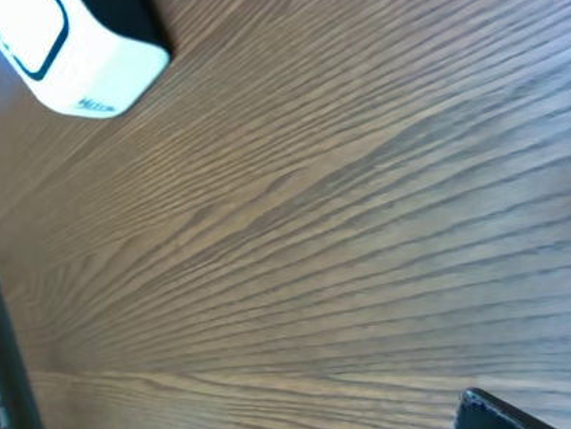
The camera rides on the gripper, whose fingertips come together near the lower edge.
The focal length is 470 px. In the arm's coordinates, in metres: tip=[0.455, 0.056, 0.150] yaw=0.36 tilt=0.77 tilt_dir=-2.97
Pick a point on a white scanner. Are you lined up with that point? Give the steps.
White scanner: at (61, 41)
Spot straight below the gripper: (475, 244)
Offset right in the image ≈ -0.228 m
Offset up in the image ≈ 0.093 m
Image right, in the arm's axes = (cos(yaw), sin(yaw)) = (cos(0.36), sin(0.36)) = (0.936, 0.352)
Image up, in the arm's axes = (-sin(yaw), cos(yaw)) = (-0.352, 0.936)
Move = offset right × image right + offset up × image up = -0.228 × (0.936, 0.352) + 0.093 × (-0.352, 0.936) = (-0.246, 0.007) m
Target = tip + move = (0.455, 0.056) + (-0.246, 0.007) = (0.209, 0.063) m
Length of the move = √((-0.246)² + 0.007²) = 0.246 m
Lined up (within 0.02 m)? 0.246 ≥ 0.02, so no
